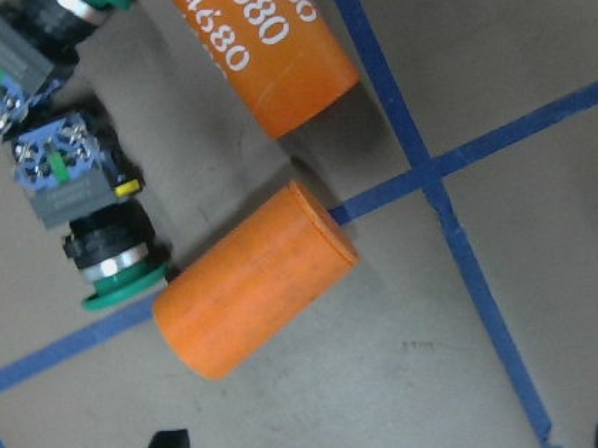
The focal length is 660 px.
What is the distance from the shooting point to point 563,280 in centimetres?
31.5

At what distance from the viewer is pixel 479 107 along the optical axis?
295 millimetres

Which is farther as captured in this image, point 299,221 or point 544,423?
point 544,423

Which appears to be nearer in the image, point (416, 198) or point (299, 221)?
point (299, 221)

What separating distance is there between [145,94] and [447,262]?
0.520 ft

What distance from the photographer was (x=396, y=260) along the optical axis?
12.26 inches

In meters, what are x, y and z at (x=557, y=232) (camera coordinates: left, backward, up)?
(-0.123, -0.309, -0.004)

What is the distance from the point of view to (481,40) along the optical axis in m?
0.29

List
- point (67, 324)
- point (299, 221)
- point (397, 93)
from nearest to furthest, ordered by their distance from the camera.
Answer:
point (299, 221) < point (397, 93) < point (67, 324)

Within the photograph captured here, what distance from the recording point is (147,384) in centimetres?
32.2

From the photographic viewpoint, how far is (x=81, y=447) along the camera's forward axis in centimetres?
32.6

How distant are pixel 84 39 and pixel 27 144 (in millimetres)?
49

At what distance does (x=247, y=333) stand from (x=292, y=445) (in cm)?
8.5

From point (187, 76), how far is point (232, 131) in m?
0.03

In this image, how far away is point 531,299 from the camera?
0.32 meters

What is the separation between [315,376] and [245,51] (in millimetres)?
160

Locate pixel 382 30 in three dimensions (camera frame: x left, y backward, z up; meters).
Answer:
(-0.037, -0.288, 0.086)

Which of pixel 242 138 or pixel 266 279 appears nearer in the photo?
pixel 266 279

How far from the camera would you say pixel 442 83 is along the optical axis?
0.961ft

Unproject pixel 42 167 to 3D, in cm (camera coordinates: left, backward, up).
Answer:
(10.5, -27.6, 2.3)

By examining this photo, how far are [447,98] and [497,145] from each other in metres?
0.03

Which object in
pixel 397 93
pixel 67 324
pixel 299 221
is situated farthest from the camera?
pixel 67 324

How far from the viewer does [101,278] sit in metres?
0.28
